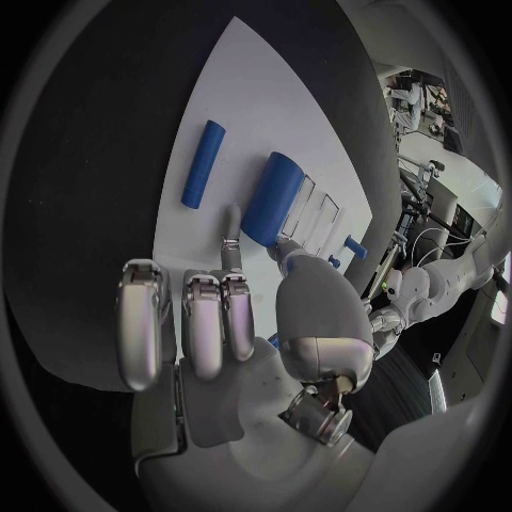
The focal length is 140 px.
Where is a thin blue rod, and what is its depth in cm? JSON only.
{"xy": [203, 163], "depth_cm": 8.5}
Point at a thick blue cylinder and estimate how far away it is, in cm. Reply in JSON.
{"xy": [271, 197], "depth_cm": 10.9}
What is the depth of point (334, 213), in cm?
16.4
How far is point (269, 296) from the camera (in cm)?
20.5
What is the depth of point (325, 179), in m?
0.158
